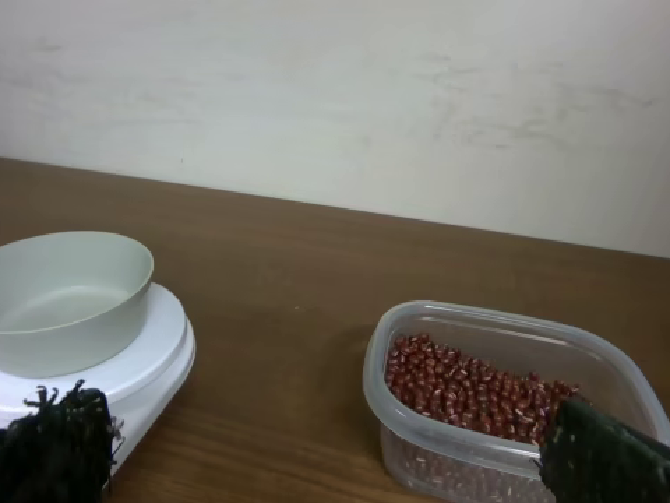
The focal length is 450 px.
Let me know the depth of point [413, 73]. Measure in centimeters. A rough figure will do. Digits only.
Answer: 54
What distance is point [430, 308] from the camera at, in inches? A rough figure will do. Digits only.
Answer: 12
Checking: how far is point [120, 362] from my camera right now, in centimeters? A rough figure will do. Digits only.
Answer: 29
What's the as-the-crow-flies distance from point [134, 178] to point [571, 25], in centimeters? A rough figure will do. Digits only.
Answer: 61
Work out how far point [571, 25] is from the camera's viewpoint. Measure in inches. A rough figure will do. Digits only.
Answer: 19
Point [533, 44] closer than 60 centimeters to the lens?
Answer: Yes.
